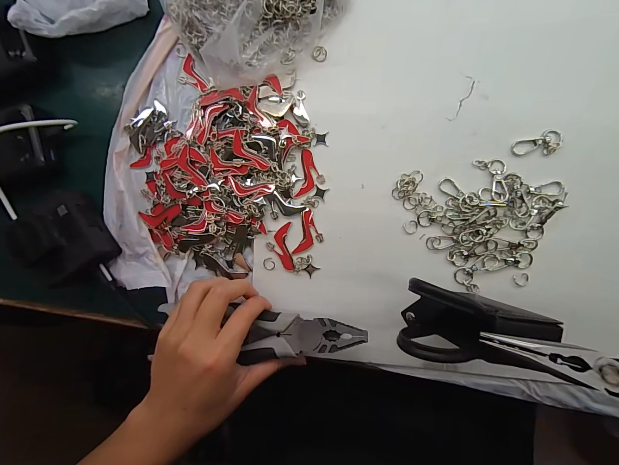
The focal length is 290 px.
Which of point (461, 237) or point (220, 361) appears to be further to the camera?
point (461, 237)

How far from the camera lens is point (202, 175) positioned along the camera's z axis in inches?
11.16

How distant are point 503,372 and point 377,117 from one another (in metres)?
0.260

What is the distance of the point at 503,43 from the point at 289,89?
0.199 m

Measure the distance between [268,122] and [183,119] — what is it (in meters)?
0.091

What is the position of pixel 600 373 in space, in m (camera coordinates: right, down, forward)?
(0.148, 0.072, 0.145)

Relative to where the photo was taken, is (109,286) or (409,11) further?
(109,286)

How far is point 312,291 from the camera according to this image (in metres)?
0.277

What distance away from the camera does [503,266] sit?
256 millimetres

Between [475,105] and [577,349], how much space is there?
0.676 ft

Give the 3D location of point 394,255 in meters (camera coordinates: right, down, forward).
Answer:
(0.081, 0.022, 0.271)

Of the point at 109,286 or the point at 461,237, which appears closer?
the point at 461,237

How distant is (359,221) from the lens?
27.4 cm

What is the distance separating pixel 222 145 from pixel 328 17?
0.510ft

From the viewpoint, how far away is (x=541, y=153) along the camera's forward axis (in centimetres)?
25.1

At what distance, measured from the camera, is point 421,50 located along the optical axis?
263mm

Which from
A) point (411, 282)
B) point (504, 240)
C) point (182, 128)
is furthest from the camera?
point (182, 128)

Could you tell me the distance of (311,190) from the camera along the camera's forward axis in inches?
10.89

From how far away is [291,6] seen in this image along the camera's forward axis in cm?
25.3

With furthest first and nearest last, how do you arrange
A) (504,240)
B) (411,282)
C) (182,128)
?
(182,128)
(504,240)
(411,282)

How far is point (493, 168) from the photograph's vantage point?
0.255 m

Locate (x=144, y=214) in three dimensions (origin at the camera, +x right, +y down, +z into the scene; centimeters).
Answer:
(-17.0, -1.8, 29.4)

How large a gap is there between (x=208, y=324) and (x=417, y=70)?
286 millimetres
